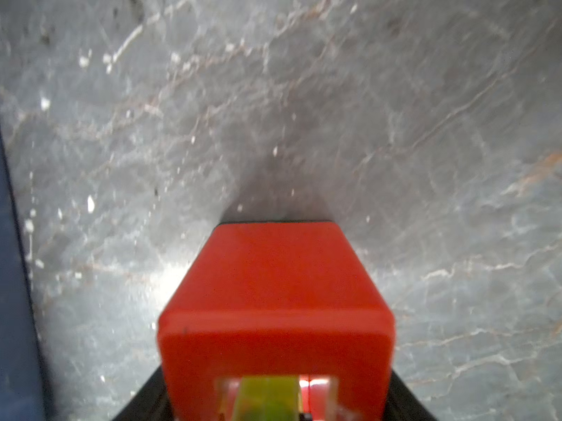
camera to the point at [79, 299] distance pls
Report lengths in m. about 0.133 m
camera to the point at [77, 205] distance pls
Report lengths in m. about 0.118 m
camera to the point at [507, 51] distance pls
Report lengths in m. about 0.099 m
